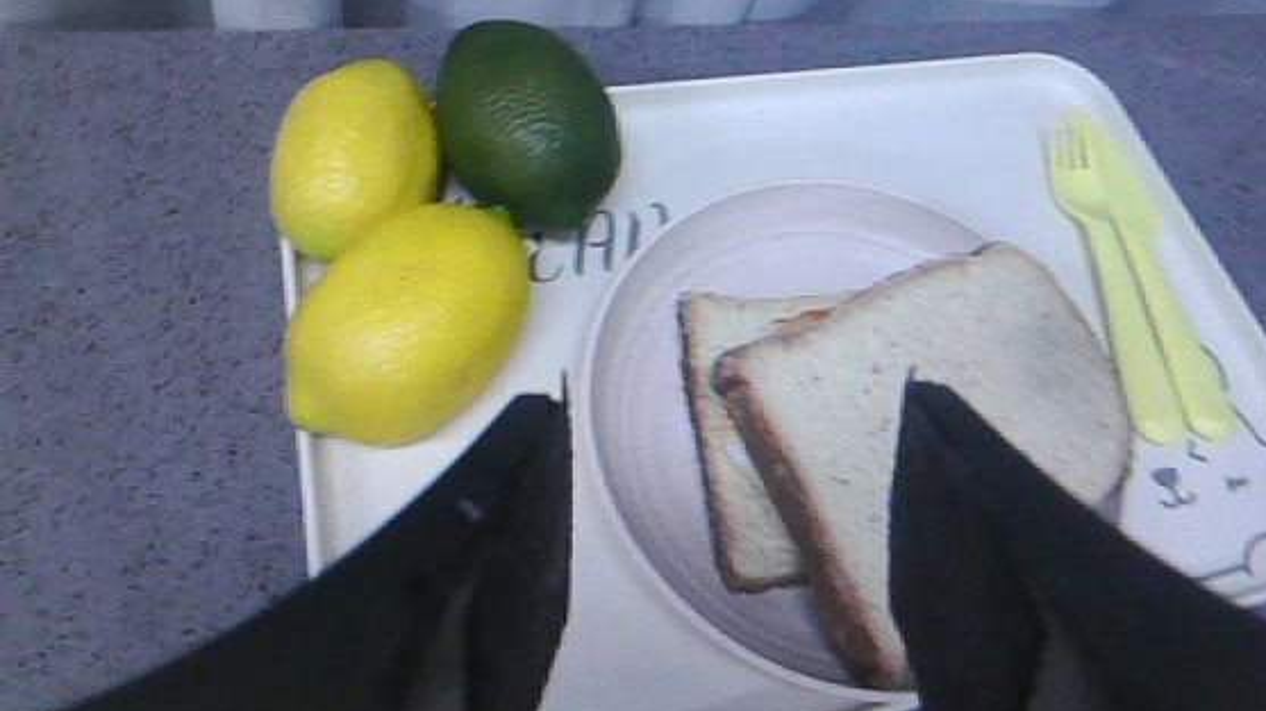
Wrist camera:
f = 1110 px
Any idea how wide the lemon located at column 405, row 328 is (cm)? 5.9
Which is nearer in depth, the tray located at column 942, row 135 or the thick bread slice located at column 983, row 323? thick bread slice
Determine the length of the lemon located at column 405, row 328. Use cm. 8.8
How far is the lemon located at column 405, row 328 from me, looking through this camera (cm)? 33.3
